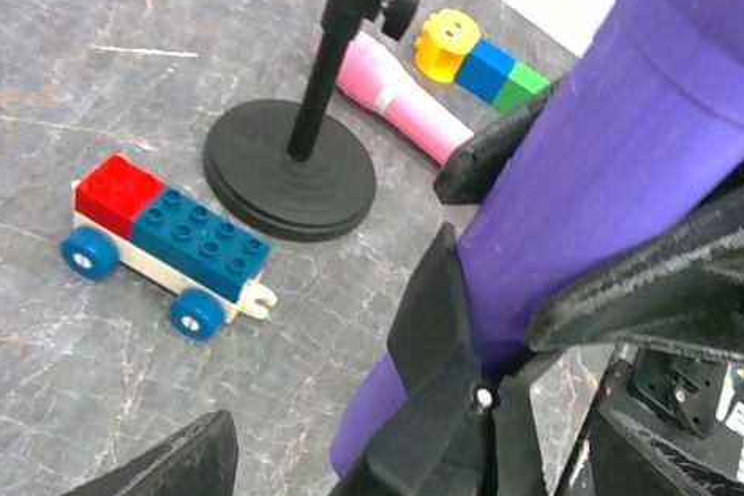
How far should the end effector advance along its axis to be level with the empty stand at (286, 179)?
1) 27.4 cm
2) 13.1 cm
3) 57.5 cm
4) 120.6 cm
1)
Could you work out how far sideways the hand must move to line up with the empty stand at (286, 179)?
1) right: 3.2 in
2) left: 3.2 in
2)
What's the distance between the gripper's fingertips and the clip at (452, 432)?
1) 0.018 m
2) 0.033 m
1)
